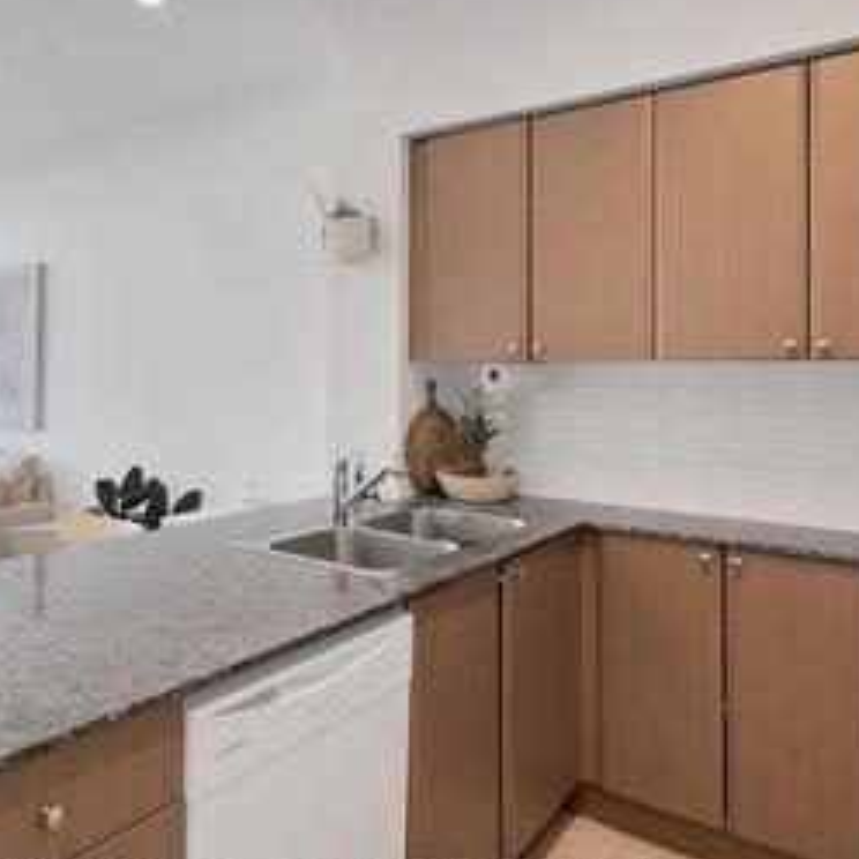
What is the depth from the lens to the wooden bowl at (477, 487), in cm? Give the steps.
Edges: (439, 485), (518, 486)
True size across the line of sight ≈ 27.8 cm
Apparent size = sqrt((518 - 439)^2 + (486 - 485)^2) = 79 px
Focal length ≈ 760 px
Depth = focal length * true size / apparent size = 760 * 27.8 / 79 = 267.4 cm
